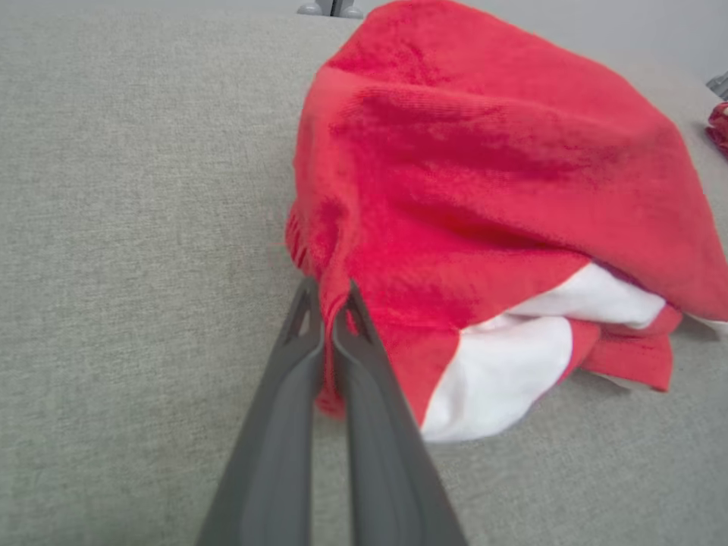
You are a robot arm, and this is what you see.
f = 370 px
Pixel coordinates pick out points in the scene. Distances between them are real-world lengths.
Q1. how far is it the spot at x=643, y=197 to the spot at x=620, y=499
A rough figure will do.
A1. About 13 centimeters apart.

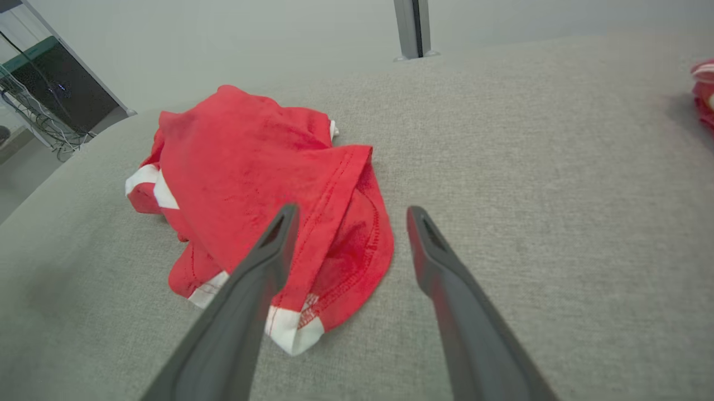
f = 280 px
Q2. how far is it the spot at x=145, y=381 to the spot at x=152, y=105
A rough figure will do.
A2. About 103 centimeters apart.

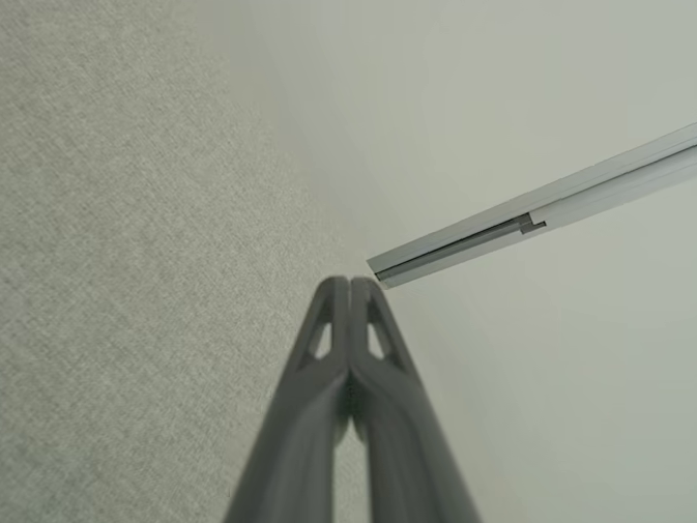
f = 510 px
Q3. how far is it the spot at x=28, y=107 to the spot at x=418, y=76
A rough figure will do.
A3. About 52 centimeters apart.

